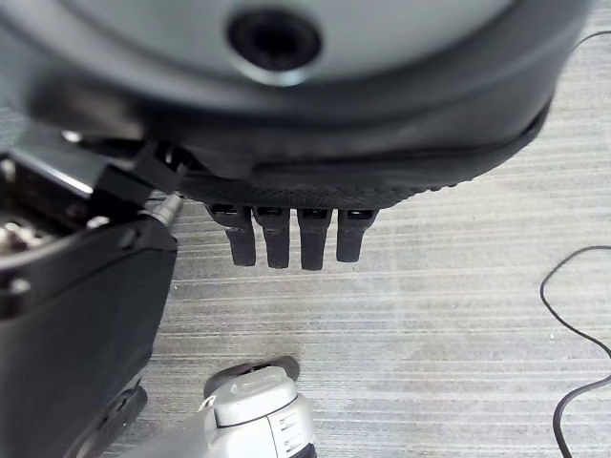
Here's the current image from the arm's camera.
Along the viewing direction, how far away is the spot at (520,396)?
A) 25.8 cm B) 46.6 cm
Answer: B) 46.6 cm
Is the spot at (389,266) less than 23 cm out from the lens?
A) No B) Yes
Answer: A) No
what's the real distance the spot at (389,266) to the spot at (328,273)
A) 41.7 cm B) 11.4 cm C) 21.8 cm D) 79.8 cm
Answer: B) 11.4 cm
